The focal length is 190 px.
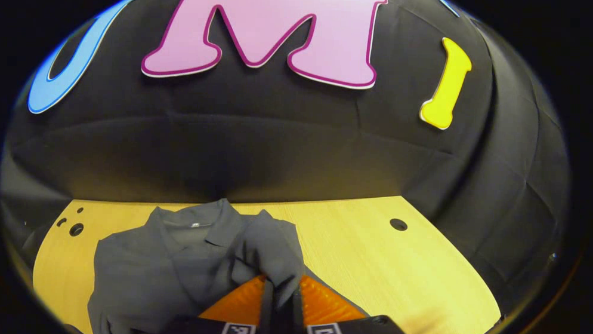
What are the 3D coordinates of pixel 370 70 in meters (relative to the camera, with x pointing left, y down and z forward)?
(-0.119, -0.177, 0.254)

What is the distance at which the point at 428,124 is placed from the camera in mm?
358

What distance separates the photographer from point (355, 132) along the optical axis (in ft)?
1.08

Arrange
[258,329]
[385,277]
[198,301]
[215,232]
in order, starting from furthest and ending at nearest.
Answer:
[215,232], [385,277], [198,301], [258,329]

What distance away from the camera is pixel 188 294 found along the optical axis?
18.9 cm

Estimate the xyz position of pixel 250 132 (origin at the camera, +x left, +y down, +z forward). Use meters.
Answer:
(0.070, -0.062, 0.287)

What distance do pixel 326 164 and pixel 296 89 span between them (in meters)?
0.17

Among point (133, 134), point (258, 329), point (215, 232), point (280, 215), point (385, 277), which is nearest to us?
point (258, 329)

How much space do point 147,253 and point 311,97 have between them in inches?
16.30

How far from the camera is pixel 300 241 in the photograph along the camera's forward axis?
334 millimetres

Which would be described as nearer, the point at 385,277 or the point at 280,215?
the point at 385,277

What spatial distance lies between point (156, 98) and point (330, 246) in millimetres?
415

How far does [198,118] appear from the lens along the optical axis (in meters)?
0.25

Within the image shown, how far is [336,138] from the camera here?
13.00 inches

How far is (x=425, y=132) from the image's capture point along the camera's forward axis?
0.37m

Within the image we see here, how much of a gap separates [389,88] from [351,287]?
0.39 meters

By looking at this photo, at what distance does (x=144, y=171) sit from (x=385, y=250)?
1.685ft

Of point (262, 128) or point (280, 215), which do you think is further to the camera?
point (280, 215)

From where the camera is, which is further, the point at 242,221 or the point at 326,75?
the point at 242,221

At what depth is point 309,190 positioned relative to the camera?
41.3cm

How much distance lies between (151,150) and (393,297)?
20.30 inches

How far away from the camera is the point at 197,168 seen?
1.012 ft

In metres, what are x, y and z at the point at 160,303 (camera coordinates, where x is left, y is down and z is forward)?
(0.199, 0.219, 0.153)
